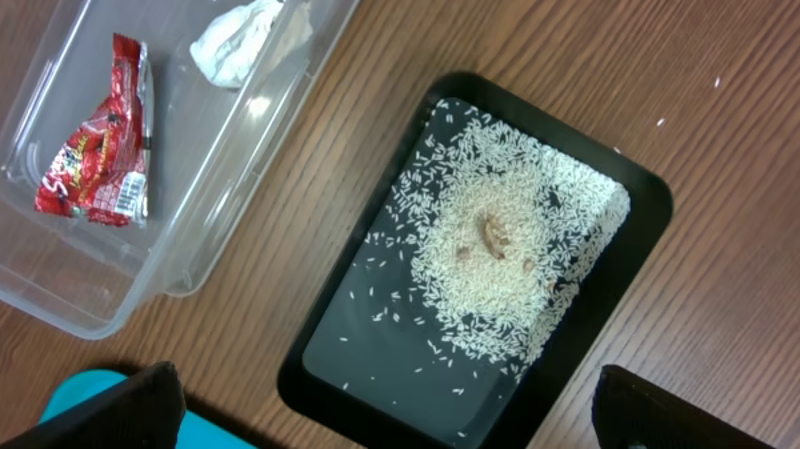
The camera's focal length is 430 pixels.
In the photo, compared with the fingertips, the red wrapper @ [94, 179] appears higher.
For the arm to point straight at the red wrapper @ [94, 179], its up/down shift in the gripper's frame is 2.3cm down.
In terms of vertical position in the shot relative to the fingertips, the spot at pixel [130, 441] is further down.
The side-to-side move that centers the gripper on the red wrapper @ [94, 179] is 20.7cm to the left.
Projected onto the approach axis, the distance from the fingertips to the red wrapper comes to 21.7cm.
